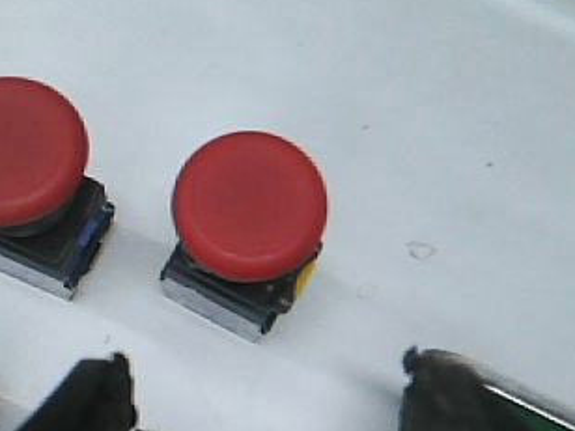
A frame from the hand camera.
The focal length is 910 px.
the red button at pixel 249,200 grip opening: 0.04 metres
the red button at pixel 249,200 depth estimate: 0.22 metres
